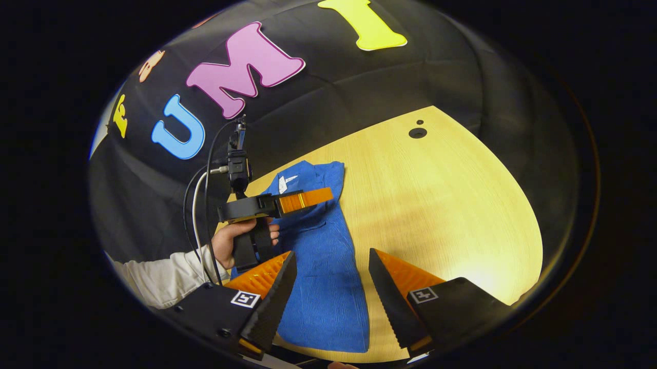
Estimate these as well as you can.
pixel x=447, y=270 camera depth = 6.9 inches.
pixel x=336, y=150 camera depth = 21.8 inches.
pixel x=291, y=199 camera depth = 9.3 inches.
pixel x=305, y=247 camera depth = 13.4 inches.
